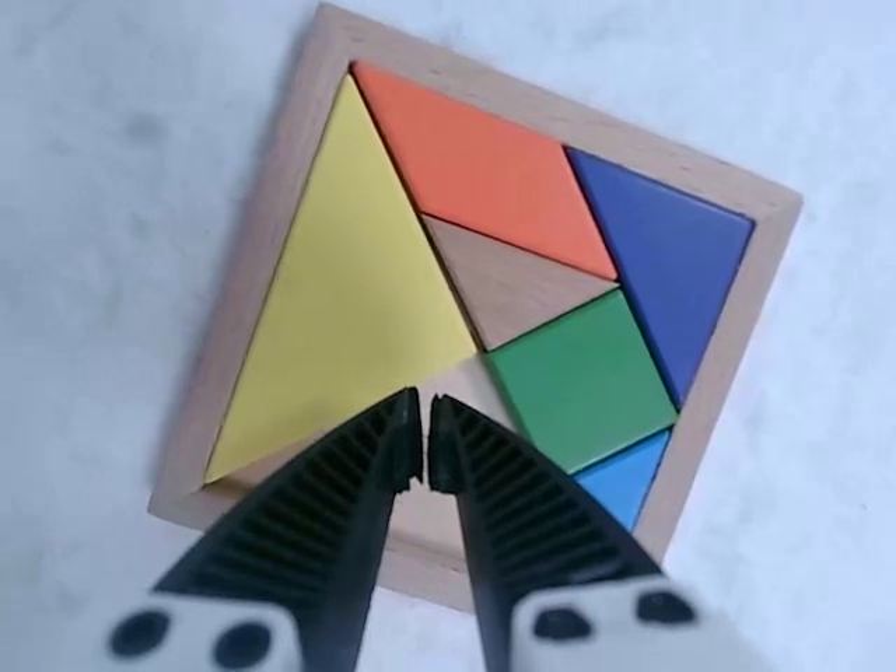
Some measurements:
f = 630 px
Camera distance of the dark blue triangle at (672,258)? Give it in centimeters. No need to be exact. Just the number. 15
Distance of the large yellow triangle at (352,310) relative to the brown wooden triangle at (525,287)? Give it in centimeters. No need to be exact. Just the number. 4
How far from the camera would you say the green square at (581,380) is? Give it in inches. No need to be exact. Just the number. 6
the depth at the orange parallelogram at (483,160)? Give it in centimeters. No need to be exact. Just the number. 15
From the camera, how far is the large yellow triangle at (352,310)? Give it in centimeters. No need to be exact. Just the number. 15
